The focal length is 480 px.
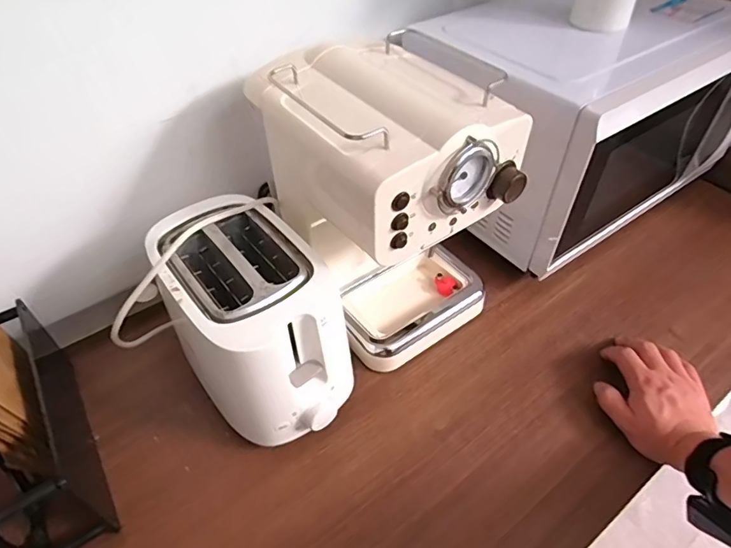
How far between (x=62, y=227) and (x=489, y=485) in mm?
576

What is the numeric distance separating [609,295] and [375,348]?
1.193ft

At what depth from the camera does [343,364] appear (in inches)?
20.32

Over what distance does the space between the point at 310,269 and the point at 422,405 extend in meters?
0.22

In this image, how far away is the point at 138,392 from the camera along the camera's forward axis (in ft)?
1.88

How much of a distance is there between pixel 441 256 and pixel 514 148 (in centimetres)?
22.4

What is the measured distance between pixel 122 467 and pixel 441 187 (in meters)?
0.44

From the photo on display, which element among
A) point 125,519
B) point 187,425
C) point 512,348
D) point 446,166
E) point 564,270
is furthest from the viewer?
point 564,270

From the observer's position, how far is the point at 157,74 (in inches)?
22.64

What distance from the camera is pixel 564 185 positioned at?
56.1 centimetres

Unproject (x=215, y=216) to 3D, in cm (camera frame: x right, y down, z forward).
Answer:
(-15.9, -6.0, 50.6)

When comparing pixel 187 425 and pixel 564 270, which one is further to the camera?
pixel 564 270

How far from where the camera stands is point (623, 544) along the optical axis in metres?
1.18

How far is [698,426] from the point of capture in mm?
487

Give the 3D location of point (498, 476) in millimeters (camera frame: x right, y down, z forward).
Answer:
(139, 211, 500)

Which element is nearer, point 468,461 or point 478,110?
point 478,110

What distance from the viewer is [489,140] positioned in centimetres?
42.6

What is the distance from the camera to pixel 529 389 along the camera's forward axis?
574mm

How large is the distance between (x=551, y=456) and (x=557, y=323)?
0.19 metres

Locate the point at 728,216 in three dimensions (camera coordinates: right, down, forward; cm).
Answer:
(58.5, -9.3, 77.4)

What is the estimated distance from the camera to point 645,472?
501mm

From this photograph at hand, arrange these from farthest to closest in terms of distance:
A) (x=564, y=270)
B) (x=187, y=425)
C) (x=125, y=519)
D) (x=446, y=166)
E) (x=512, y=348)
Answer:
(x=564, y=270), (x=512, y=348), (x=187, y=425), (x=125, y=519), (x=446, y=166)

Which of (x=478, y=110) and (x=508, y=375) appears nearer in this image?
(x=478, y=110)
